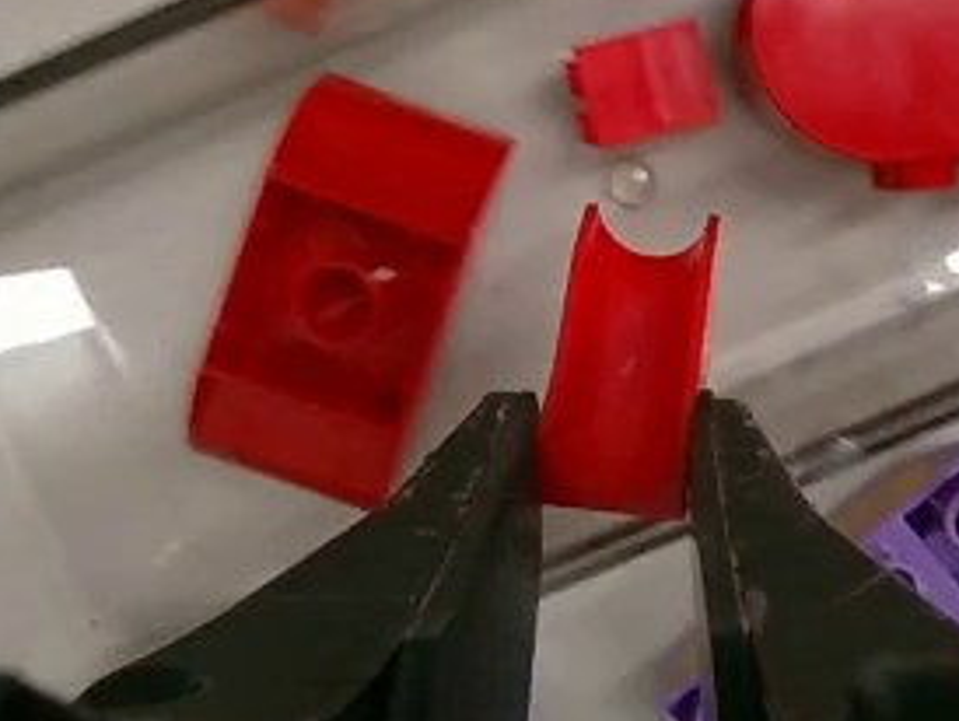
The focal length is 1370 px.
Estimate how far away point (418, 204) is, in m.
0.197
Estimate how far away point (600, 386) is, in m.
0.144
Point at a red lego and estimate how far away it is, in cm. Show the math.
Pixel: (369, 201)
Endpoints: (279, 475), (406, 107)
Size in pixels = sqrt((406 - 279)**2 + (475 - 107)**2) = 389 px
True size ~ 5.8 cm
Depth = focal length * true size / size in pixels = 1370 * 5.8 / 389 = 20.4 cm
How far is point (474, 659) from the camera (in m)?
0.098
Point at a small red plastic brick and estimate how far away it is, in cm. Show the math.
Pixel: (642, 82)
Endpoints: (580, 102), (712, 69)
Size in pixels = sqrt((712 - 580)**2 + (102 - 69)**2) = 136 px
True size ~ 2.1 cm
Depth = focal length * true size / size in pixels = 1370 * 2.1 / 136 = 21.2 cm
